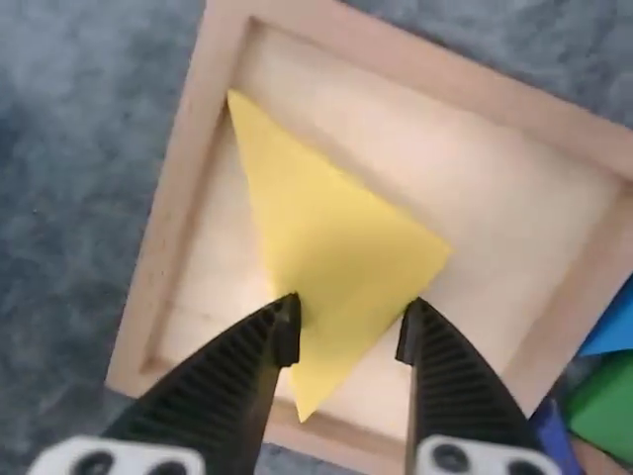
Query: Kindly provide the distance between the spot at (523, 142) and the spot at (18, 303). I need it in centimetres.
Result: 15.8cm
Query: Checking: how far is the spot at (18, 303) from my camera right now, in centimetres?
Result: 14.4cm or so.
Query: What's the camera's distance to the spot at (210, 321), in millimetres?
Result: Roughly 143mm from the viewpoint.
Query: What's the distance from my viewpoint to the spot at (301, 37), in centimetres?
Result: It's about 11.0cm away.
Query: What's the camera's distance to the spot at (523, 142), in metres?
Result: Maybe 0.118m.
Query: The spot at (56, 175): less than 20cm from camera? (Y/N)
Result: Y
